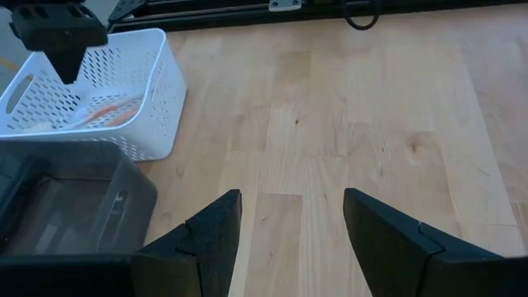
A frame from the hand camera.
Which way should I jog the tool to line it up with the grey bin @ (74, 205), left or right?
left
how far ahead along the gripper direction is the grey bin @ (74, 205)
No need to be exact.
roughly 0.18 m
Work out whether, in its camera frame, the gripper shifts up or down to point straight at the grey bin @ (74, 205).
down
